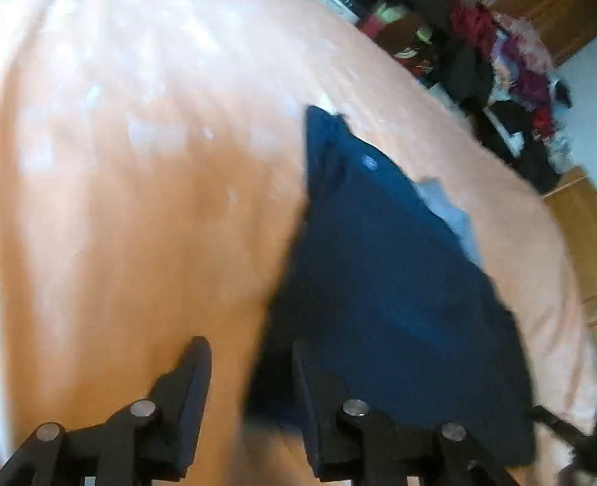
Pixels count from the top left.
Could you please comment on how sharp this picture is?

The picture is rather blurry and soft throughout.

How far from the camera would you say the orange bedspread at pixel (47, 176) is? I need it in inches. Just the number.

4.6

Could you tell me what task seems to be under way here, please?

The gripper seems to be handling or folding a piece of clothing.

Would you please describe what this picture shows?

Dark gripper fingers are over a peach-orange fabric surface with a dark navy piece of cloth lying on it, and a jumbled pile of clothes is in the background.

